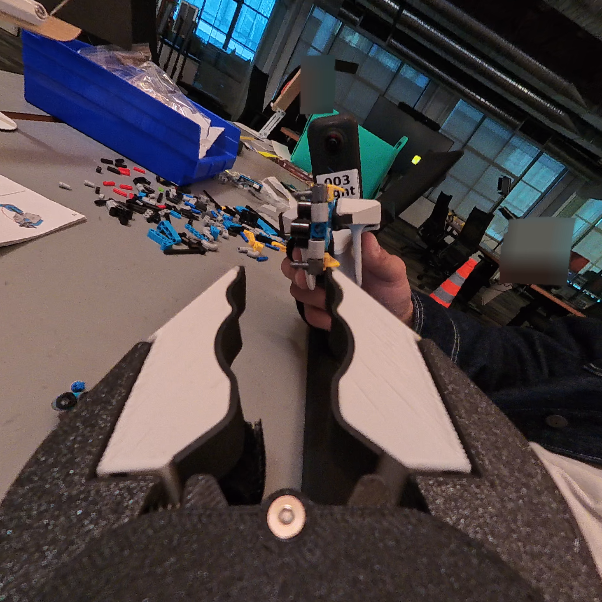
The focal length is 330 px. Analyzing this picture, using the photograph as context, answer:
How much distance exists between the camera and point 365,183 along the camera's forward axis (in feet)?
4.644

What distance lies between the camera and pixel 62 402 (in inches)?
6.18

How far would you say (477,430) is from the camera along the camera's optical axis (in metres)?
0.070

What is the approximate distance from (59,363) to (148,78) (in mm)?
559

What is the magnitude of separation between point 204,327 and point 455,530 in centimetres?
7.4

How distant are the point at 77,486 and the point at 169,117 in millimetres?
534

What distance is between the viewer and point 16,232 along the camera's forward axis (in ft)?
0.844

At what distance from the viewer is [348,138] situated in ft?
0.970

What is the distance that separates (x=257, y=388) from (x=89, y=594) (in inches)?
8.73

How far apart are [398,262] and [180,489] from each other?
255 millimetres

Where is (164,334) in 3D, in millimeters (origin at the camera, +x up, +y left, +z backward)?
(-9, 39, -94)

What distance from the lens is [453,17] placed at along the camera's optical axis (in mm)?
4062

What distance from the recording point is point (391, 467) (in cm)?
6.5

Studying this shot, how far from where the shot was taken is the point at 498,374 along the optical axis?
1.272 feet

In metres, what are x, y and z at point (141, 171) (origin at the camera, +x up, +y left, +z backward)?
(0.197, 0.243, -0.499)

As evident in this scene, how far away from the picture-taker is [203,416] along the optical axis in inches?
2.80

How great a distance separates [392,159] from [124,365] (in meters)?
1.482

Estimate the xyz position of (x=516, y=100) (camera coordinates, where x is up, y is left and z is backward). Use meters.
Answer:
(2.849, -3.055, -4.809)
